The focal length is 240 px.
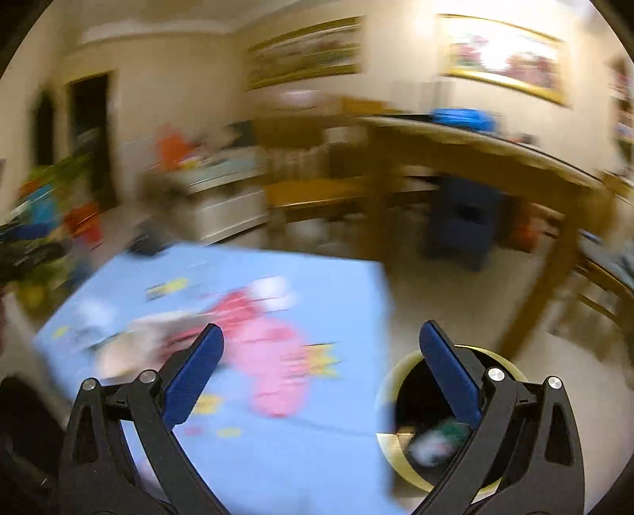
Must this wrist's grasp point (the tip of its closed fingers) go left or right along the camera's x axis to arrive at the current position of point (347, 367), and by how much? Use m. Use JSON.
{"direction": "right", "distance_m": 0.031}

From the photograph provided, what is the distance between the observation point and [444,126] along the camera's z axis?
600 mm

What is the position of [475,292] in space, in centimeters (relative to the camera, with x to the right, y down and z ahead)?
(83.8, 20.2, 111.6)

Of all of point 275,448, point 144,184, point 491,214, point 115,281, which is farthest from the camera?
point 144,184

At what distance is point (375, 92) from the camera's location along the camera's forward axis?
198.5 centimetres

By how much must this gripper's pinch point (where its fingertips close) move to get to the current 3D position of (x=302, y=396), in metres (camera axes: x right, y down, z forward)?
(-0.020, 0.115, 0.098)

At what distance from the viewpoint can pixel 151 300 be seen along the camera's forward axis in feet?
1.13

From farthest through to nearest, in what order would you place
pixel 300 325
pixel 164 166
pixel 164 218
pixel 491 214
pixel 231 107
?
pixel 231 107, pixel 164 218, pixel 164 166, pixel 491 214, pixel 300 325

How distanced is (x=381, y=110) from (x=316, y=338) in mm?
1545

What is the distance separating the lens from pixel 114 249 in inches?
57.72

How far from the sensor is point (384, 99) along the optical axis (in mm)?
1972

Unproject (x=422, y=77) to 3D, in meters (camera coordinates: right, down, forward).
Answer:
(0.934, -1.616, 1.643)

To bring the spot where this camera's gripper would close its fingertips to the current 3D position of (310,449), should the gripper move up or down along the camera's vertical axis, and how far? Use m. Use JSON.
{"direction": "down", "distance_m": 0.144}

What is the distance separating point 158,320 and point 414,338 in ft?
2.95

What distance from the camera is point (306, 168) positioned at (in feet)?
4.15

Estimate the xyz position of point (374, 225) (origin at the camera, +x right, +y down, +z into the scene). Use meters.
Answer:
(0.203, -0.110, 0.898)

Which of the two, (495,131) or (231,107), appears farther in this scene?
(231,107)

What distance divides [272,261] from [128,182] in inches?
133.66

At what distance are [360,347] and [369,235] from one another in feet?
2.22

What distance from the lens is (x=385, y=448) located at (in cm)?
18.3

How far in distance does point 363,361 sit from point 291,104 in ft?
4.08

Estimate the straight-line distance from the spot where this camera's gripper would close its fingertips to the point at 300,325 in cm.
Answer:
20.4

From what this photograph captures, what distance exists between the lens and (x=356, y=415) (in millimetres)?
209

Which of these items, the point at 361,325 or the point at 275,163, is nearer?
the point at 361,325

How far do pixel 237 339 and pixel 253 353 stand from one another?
33 mm

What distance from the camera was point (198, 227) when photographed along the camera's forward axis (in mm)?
1397

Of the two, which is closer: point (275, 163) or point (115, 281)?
point (115, 281)
